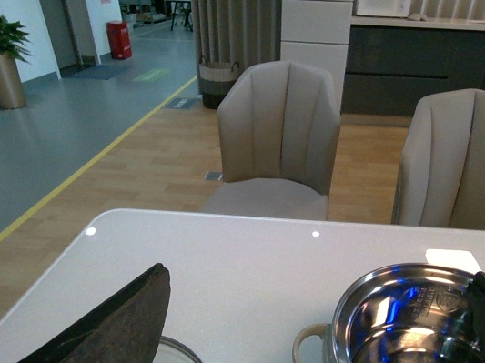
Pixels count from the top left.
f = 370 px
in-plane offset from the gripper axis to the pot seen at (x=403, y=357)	Right by 13.1 centimetres, then down by 29.4 centimetres
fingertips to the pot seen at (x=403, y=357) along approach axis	19.8 centimetres
